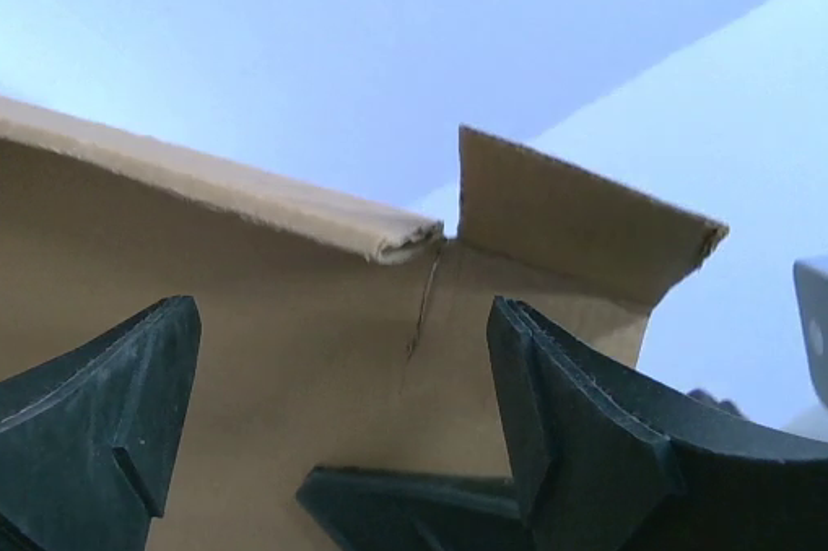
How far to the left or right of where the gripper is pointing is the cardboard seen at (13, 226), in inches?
left by 4.5 in
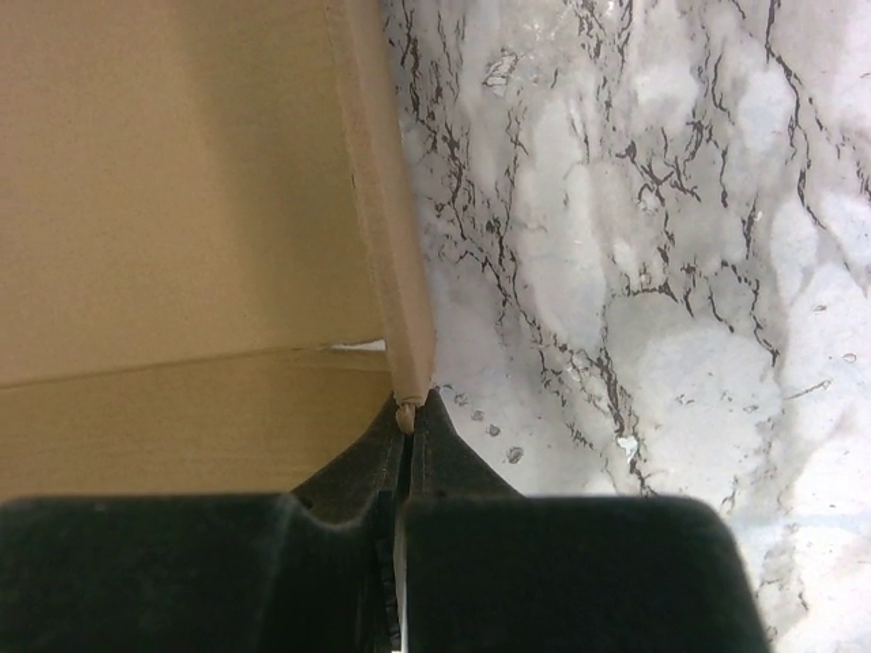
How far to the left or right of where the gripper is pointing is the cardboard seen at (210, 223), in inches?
left by 2.6 in
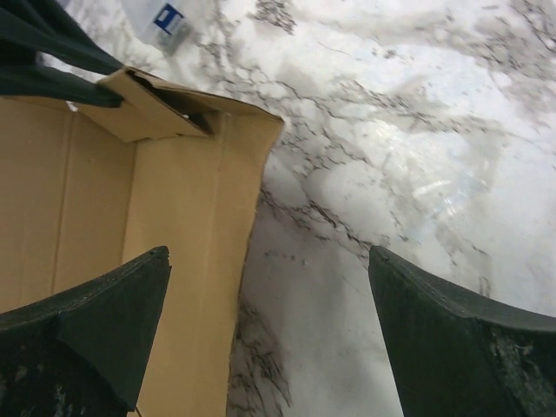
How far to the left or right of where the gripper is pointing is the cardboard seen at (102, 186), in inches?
left by 6.1 in
